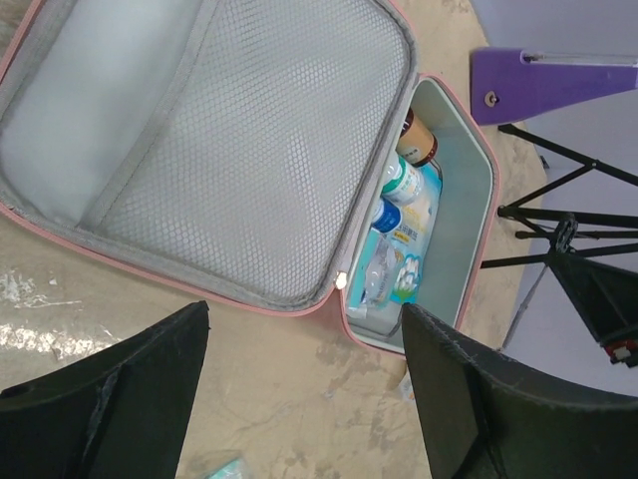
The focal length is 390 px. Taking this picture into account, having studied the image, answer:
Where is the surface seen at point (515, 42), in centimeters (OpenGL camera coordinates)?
(30.5, 32.0, -61.5)

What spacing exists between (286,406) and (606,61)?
1.826 ft

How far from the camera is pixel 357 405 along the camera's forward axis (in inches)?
18.85

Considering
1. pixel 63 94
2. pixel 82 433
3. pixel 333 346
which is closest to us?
pixel 82 433

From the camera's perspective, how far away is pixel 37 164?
0.198 metres

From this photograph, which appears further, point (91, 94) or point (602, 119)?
point (602, 119)

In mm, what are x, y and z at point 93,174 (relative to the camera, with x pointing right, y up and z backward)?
(-127, 37, -210)

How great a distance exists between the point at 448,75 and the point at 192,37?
403 mm

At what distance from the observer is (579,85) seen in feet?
1.641

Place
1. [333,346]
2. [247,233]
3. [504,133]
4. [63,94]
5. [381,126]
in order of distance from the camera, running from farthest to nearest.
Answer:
[504,133]
[333,346]
[381,126]
[247,233]
[63,94]

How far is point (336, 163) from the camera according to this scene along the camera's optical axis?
0.287 m

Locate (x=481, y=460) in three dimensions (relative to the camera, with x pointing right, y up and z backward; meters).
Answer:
(0.031, -0.042, -0.075)

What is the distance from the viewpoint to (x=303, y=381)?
40.2 centimetres

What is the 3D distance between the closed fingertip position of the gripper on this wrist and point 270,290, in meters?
0.127

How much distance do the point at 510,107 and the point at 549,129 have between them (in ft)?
0.957

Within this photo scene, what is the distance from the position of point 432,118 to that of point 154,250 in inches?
12.29

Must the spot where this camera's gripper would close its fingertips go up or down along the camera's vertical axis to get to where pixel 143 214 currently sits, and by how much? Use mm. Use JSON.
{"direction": "up", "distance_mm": 41}

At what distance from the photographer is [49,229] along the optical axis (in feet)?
0.655

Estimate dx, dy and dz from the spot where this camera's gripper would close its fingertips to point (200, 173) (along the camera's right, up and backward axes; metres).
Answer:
(-0.068, 0.067, -0.088)

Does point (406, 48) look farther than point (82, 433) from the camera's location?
Yes

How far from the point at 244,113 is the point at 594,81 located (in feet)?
1.570

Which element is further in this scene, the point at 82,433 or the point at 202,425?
the point at 202,425

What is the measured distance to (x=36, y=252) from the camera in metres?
0.223

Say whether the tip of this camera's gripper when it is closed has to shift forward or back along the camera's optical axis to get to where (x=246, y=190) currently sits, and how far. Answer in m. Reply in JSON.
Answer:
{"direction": "forward", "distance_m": 0.105}

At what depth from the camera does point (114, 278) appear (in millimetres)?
255

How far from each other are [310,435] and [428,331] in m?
0.365

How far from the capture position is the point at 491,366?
8.3 cm
